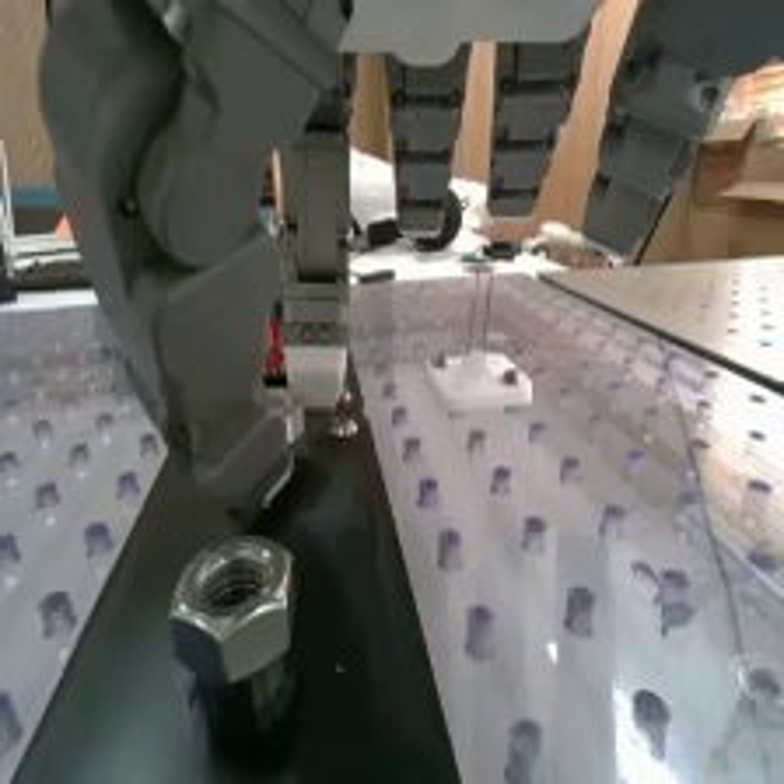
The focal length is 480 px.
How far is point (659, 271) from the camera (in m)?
0.44
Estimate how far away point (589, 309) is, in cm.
32.2
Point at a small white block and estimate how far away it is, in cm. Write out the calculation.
Pixel: (477, 383)
Edge pixels: (432, 381), (530, 381)
Span in pixels = 530 - 432 = 98 px
Real span ≈ 4.1 cm
Depth = focal length · real span / span in pixels = 480 · 4.1 / 98 = 20.1 cm
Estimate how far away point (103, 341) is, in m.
0.30
